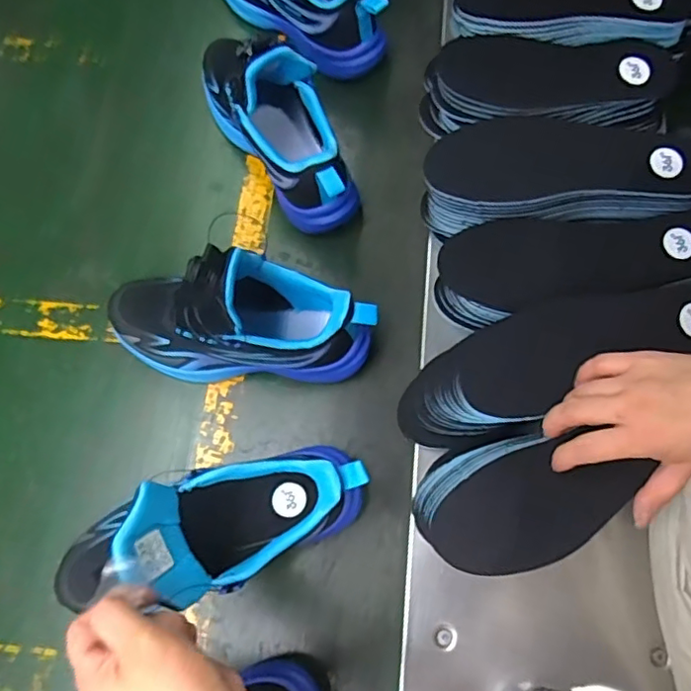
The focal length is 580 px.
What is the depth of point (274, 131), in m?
0.50
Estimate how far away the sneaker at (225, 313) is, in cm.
48.6
